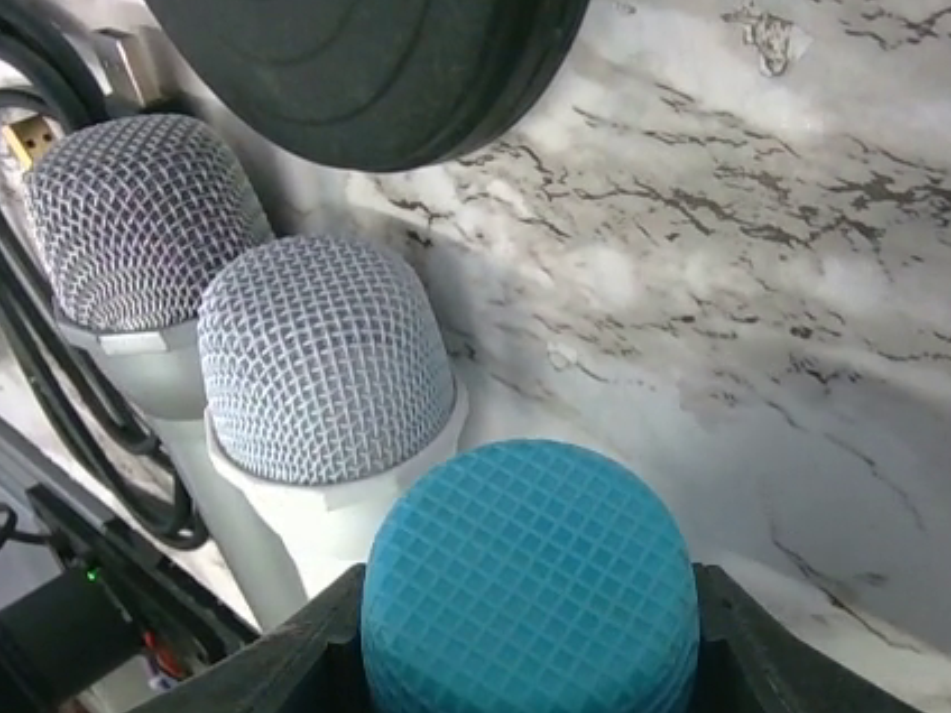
**Question:** To list the blue mic located at (530, 590) ahead of the silver microphone located at (146, 205) when naming things across the image from one edge to the other, which edge, right or left, do you begin at?
**Answer:** Right

**Question:** If the lens is focused on the blue mic located at (530, 590), should I tell the photographer to turn the focus nearer or farther to sharpen the silver microphone located at (146, 205)?
**Answer:** Farther

**Question:** After a horizontal flip of the image, would the blue mic located at (530, 590) sit on the left side of the silver microphone located at (146, 205)?
**Answer:** Yes

**Question:** Which of the blue mic located at (530, 590) or the silver microphone located at (146, 205) sits with a smaller gap to the image's upper border?
**Answer:** The silver microphone

